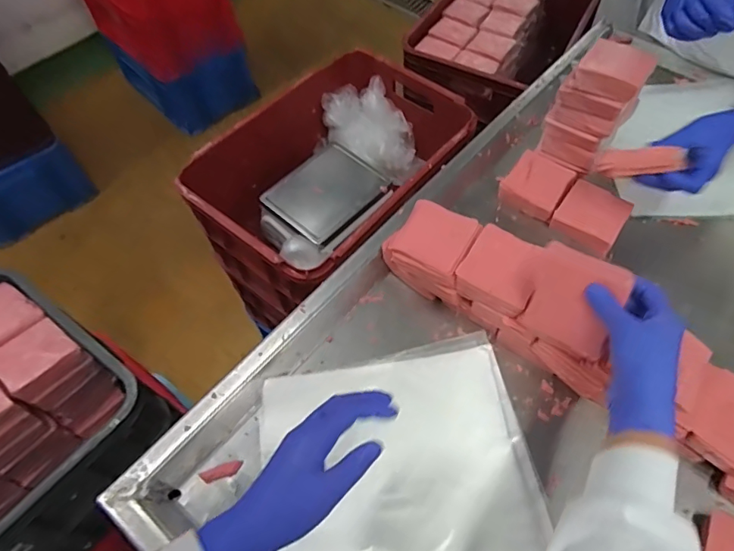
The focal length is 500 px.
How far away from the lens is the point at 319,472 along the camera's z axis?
16.31 inches

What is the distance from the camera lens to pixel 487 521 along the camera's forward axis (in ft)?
1.728

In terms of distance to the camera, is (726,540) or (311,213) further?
(311,213)

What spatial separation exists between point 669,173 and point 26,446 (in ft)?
3.253

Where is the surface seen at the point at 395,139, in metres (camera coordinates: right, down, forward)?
(0.068, -0.305, 1.123)

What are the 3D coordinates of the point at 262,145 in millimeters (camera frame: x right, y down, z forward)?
(-213, -274, 1081)

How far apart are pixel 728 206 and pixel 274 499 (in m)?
0.791

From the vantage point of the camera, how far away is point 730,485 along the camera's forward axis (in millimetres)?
493

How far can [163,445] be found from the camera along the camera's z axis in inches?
23.37

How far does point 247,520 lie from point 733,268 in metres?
0.701

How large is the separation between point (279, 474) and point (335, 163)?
721mm

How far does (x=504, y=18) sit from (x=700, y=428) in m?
1.064

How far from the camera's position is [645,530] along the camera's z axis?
0.318 metres

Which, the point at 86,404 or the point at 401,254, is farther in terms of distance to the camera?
the point at 86,404

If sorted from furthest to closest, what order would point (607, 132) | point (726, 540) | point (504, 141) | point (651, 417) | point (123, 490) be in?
point (504, 141) → point (607, 132) → point (123, 490) → point (726, 540) → point (651, 417)

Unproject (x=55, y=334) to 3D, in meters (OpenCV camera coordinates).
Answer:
(-0.450, 0.086, 0.797)

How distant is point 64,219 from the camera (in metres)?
2.004

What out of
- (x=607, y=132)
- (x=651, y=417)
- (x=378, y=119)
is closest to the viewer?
(x=651, y=417)

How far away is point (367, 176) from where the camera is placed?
101.6 cm

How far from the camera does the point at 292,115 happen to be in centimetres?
109.5

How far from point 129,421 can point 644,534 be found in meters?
0.640

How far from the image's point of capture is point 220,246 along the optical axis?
1027mm
